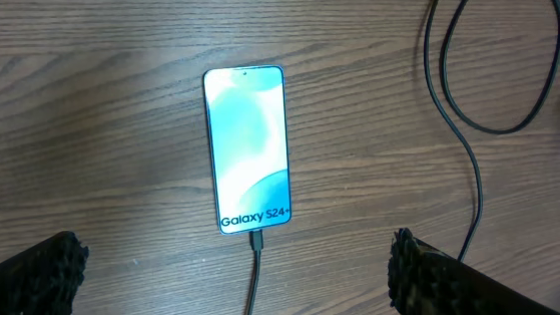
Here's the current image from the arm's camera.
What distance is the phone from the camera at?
30.0 cm
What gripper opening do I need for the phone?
7.3 cm
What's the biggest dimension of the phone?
15.8 cm
